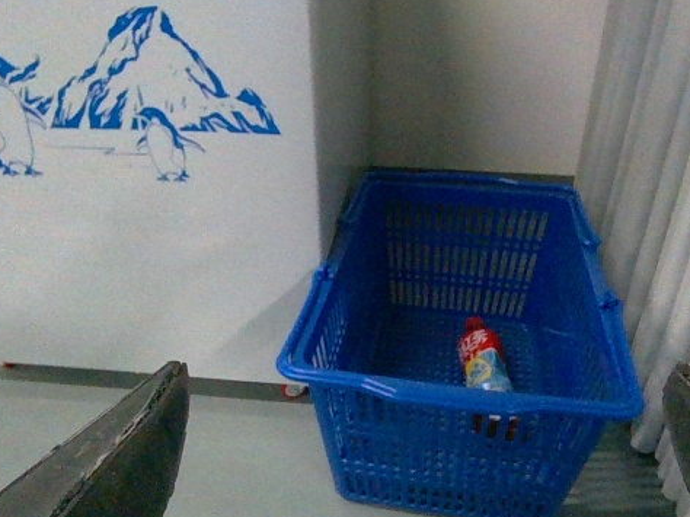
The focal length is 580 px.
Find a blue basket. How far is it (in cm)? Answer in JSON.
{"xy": [437, 248], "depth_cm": 93.3}
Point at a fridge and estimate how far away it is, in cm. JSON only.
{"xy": [139, 76], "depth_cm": 58.6}
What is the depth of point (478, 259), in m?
0.933
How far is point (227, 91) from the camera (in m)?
0.590
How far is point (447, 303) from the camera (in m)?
0.974
